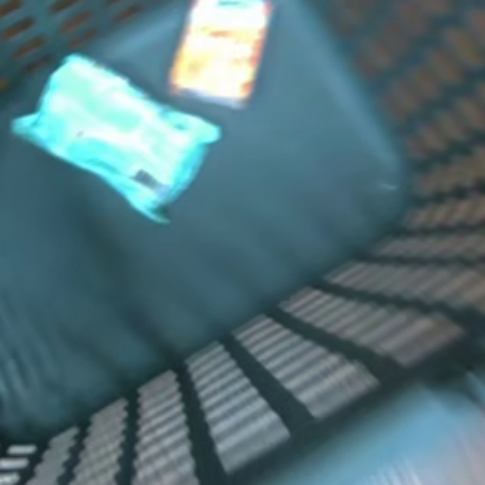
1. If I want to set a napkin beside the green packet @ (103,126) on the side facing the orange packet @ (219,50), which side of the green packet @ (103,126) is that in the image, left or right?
Right.
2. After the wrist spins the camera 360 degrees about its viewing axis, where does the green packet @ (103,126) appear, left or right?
Left.
